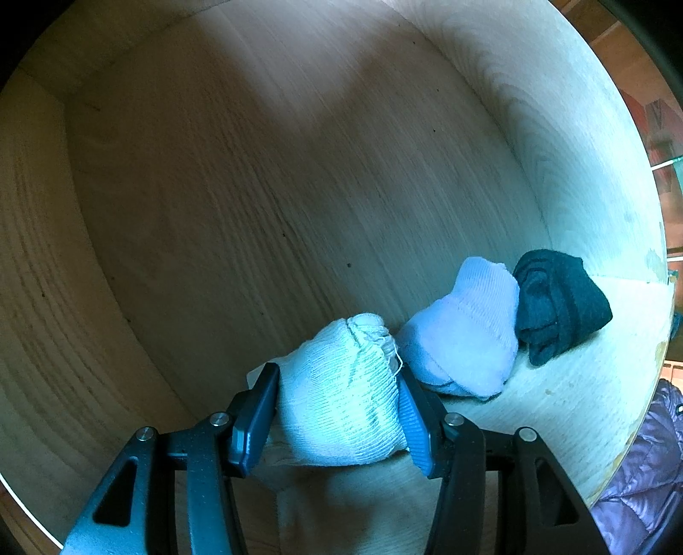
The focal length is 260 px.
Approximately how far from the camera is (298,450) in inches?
3.82

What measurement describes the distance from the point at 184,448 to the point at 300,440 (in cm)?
4.9

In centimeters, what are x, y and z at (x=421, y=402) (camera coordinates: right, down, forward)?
(3.0, 3.7, 8.5)

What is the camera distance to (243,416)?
0.252 ft

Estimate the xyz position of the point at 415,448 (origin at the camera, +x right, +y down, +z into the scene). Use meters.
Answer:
(0.027, 0.052, 0.077)

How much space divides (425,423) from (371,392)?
0.080 ft

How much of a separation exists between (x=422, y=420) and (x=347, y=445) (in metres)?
0.032

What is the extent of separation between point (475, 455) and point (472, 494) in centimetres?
1.5

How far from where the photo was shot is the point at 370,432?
0.089 metres

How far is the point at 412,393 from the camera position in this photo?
3.54 inches

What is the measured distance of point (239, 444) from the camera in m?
0.066

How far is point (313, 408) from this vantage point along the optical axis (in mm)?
95

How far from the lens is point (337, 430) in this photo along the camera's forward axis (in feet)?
0.299

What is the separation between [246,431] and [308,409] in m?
0.031

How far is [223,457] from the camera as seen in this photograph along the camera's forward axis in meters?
0.061

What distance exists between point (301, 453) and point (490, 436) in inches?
2.96

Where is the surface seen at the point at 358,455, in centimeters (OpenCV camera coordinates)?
(0.8, 6.3, 9.0)

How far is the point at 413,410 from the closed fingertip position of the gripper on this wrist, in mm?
54

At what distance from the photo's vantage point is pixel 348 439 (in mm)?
90
